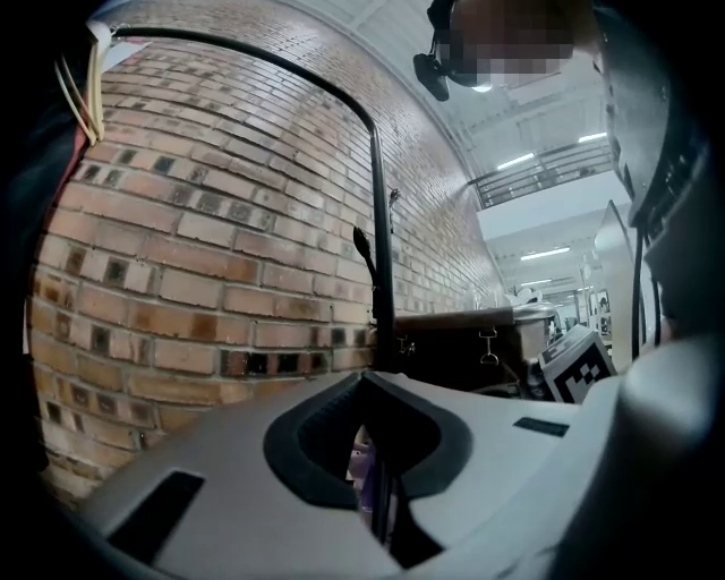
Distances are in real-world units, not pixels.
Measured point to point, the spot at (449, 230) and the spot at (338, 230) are 1.094 meters apart.
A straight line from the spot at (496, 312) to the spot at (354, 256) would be 0.392 meters long.
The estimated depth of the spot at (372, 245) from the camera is 0.578 meters.
